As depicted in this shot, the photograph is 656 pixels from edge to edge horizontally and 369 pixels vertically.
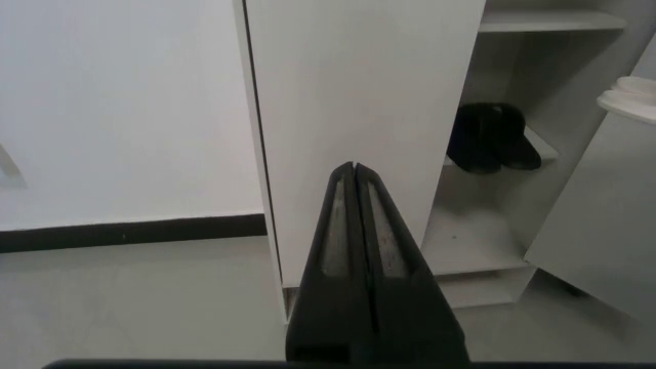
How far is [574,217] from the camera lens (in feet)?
1.713

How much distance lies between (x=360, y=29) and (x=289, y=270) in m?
0.367

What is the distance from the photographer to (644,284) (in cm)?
50.0

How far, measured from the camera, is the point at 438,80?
0.368 metres

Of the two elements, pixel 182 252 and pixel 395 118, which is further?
pixel 182 252

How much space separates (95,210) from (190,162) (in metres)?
0.259

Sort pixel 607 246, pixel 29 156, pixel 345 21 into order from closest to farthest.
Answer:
1. pixel 345 21
2. pixel 607 246
3. pixel 29 156

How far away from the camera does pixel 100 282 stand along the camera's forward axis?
29.06 inches

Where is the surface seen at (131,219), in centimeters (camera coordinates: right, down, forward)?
(-44.9, 7.1, 76.8)

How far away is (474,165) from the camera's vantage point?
49.9cm

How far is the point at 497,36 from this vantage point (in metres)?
0.607

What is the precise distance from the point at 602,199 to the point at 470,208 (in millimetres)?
261

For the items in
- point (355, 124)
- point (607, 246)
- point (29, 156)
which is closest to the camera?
point (355, 124)

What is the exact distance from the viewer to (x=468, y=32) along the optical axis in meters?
0.340

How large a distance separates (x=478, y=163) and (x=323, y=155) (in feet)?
0.821

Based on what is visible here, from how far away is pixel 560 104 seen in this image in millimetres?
536

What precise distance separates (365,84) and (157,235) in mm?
656

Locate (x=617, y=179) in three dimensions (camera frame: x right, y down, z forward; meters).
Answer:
(0.404, -0.013, 0.459)

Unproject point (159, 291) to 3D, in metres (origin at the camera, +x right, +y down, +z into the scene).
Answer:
(-0.363, 0.223, 0.725)

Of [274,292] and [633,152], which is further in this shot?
[274,292]

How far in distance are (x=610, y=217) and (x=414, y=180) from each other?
30.5cm

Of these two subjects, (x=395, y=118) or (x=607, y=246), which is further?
(x=607, y=246)

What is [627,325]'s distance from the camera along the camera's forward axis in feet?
2.254
